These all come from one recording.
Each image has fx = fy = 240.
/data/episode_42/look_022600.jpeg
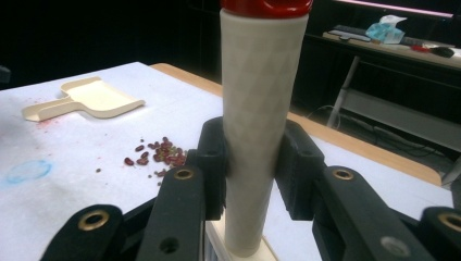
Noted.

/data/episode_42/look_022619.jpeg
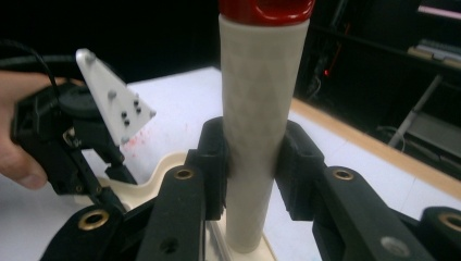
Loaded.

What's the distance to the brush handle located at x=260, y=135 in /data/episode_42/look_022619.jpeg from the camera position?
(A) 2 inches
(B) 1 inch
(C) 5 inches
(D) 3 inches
D
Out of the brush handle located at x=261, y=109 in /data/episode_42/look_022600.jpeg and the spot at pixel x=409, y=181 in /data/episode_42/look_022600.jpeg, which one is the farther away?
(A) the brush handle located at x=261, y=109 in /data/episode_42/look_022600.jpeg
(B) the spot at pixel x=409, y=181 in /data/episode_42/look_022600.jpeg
B
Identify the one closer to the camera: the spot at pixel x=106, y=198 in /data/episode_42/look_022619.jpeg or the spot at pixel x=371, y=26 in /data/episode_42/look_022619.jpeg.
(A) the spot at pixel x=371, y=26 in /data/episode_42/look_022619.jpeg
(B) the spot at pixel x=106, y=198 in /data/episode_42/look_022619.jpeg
B
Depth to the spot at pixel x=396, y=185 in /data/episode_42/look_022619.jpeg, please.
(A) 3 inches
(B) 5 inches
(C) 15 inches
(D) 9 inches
C
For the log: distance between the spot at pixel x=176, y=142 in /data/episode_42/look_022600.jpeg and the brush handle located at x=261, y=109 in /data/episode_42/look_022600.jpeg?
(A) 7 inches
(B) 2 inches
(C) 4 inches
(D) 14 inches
D
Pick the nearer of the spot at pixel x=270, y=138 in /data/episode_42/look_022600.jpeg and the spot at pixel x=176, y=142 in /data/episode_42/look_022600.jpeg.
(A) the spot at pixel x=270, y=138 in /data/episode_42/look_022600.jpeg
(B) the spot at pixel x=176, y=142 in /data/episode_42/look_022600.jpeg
A
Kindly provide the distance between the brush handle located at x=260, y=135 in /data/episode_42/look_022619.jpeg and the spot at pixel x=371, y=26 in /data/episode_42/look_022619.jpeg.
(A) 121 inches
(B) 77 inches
B
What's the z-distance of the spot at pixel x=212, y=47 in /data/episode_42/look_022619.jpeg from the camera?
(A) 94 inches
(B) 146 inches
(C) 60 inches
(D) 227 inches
C
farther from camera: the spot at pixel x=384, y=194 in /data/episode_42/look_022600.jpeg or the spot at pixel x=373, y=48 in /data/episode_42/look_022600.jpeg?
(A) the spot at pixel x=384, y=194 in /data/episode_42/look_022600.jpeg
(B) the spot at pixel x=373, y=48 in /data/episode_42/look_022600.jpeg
B
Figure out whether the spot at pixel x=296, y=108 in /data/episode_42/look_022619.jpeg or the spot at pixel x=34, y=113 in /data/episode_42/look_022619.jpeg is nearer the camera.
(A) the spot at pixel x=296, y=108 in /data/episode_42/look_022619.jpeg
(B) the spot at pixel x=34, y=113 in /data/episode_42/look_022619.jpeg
B
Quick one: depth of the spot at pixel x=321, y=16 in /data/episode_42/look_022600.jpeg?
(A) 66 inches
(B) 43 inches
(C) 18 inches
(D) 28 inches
A
